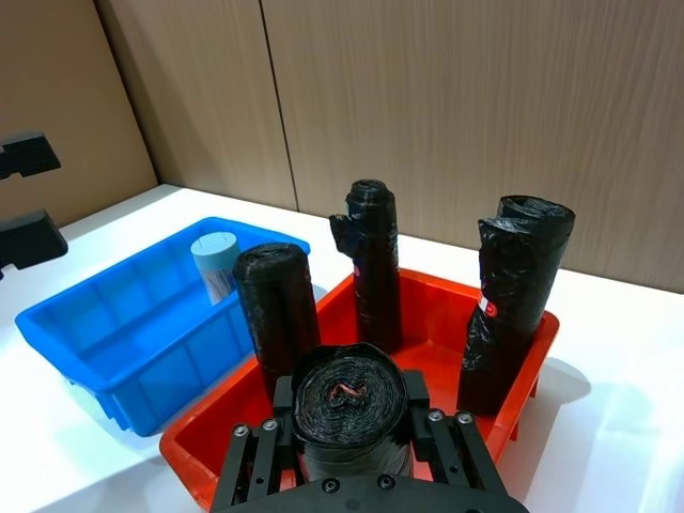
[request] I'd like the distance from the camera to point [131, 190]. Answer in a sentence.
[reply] The distance between the lens and point [131, 190] is 33.8 in.
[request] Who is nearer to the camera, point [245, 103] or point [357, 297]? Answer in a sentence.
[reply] Weighing point [245, 103] against point [357, 297] for camera distance, the nearer is point [357, 297].
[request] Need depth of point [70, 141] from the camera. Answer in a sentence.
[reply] Point [70, 141] sits 29.2 in from the camera.
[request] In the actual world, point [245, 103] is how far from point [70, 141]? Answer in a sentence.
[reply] Measured point to point, point [245, 103] and point [70, 141] are 13.5 in apart.
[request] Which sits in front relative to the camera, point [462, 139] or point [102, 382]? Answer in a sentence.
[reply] Comparing how far point [462, 139] and point [102, 382] are from the camera, the nearer is point [102, 382].
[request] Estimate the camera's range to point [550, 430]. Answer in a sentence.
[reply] The depth at point [550, 430] is 12.4 in.
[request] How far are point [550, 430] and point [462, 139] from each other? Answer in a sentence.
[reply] Measured point to point, point [550, 430] and point [462, 139] are 12.5 in apart.
